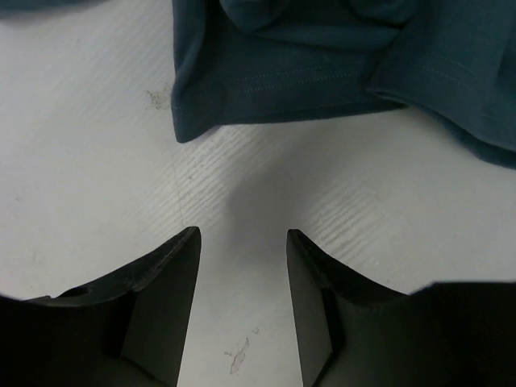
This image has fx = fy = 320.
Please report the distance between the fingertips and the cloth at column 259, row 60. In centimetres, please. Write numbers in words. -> nine centimetres
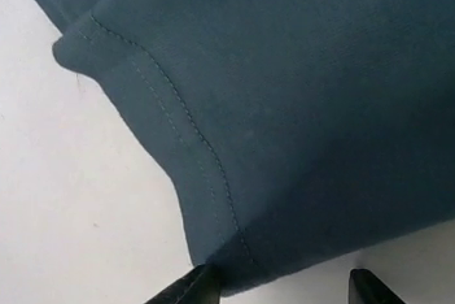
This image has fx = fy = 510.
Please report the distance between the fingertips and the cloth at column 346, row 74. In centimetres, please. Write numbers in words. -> six centimetres
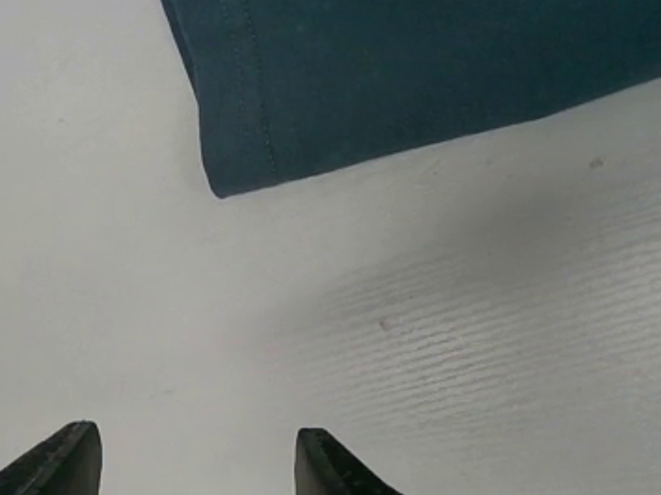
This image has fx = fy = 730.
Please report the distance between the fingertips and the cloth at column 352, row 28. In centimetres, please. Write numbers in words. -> twelve centimetres
